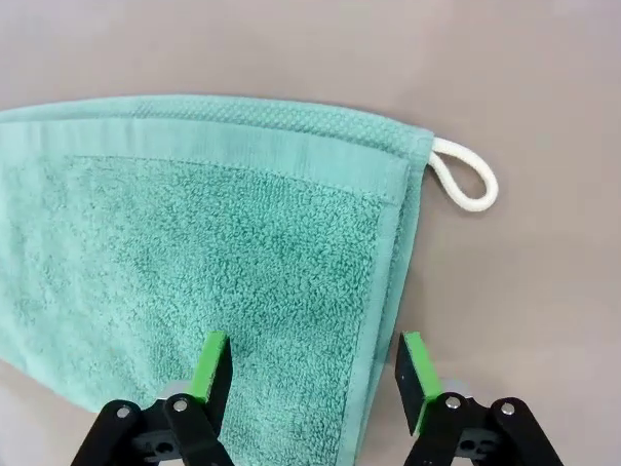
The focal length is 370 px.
Measured in 3D, the distance from the towel at x=184, y=264 to the point at x=317, y=424 is 9.4 centimetres.
Between the point at x=109, y=105 and the point at x=577, y=26, the distance is 20.9 centimetres.
The picture puts the towel at x=184, y=264 at a depth of 15.4 centimetres.
In the real scene, the point at x=211, y=157 and the point at x=532, y=282 are separated by 14.0 centimetres, point to point.
The z-distance from the camera to the point at x=50, y=37 is 14.9 centimetres.
As the crow flies, the point at x=50, y=37 to the point at x=20, y=102 is 4.4 centimetres.
In camera coordinates, the point at x=109, y=105 has a depth of 15.0 centimetres.
The picture puts the point at x=317, y=424 at a depth of 15.5 centimetres.
